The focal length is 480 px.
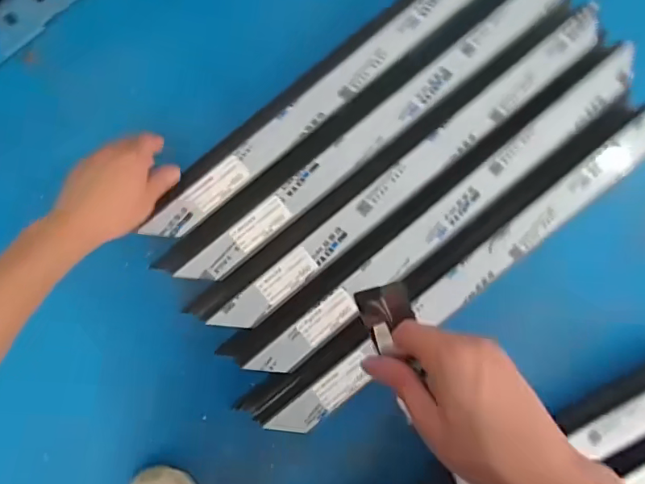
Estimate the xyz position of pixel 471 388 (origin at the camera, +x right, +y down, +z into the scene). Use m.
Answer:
(0.086, 0.085, 0.314)

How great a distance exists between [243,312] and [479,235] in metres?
0.288

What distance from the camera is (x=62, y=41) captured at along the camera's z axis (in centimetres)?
55.2

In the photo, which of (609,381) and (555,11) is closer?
(555,11)

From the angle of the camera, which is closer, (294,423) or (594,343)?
(294,423)

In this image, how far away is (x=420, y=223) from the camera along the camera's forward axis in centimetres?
58.8

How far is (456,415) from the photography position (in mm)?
319

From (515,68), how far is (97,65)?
1.751 feet

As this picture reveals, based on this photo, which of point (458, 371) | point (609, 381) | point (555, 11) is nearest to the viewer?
point (458, 371)

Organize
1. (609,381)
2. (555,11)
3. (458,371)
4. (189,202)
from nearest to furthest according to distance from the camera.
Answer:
(458,371)
(189,202)
(555,11)
(609,381)

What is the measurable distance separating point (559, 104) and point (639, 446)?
404 millimetres

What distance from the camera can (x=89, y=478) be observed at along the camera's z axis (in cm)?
54.8

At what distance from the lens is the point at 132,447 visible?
0.578 meters

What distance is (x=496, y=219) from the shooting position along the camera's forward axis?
0.595 m

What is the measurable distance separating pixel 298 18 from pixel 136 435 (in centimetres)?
86.8

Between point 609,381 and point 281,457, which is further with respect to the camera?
point 609,381

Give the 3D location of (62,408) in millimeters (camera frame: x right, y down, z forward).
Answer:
(-294, 186, 534)

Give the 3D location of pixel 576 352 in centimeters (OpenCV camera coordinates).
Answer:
(33.2, 14.1, 71.4)

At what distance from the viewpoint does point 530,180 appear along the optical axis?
599mm

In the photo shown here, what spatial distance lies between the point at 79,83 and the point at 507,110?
0.545 m

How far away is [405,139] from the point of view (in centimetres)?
57.7

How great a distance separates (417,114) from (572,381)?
1.383 feet

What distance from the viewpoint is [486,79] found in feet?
1.923
